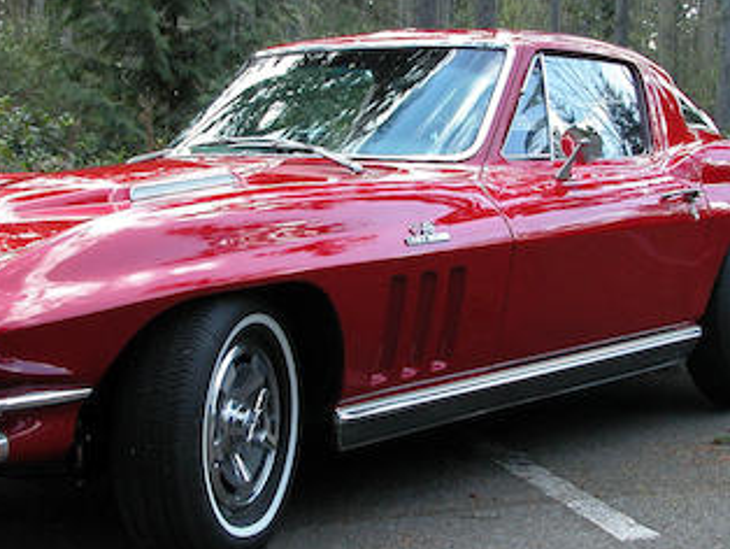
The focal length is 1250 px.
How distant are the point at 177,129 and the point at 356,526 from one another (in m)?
6.29

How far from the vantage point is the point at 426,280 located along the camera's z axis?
3.59 metres

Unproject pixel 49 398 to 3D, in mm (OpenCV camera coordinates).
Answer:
(-693, 273, 2724)

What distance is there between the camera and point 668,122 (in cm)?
518

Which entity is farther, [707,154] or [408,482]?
[707,154]

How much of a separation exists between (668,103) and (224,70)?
16.5 feet

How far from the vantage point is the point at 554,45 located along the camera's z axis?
4.66 metres

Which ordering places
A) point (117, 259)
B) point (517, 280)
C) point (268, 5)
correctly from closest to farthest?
1. point (117, 259)
2. point (517, 280)
3. point (268, 5)

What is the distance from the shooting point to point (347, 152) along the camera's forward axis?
4.14m

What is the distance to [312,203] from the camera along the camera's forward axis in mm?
3411

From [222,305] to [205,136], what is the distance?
165 centimetres

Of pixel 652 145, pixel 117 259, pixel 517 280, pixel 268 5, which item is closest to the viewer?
pixel 117 259

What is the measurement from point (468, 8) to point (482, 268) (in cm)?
4432

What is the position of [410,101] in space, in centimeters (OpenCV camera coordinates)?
(15, -60, 431)

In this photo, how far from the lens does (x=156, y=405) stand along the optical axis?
9.40 feet

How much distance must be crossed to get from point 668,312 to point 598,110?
2.68 ft

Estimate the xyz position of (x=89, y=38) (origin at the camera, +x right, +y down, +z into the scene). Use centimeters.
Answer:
(-211, -181, 951)

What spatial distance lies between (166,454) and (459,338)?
1175 millimetres

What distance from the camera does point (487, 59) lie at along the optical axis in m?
4.43

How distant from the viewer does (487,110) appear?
4270mm

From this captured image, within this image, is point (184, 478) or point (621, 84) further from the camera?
point (621, 84)

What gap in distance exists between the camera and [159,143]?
30.1ft
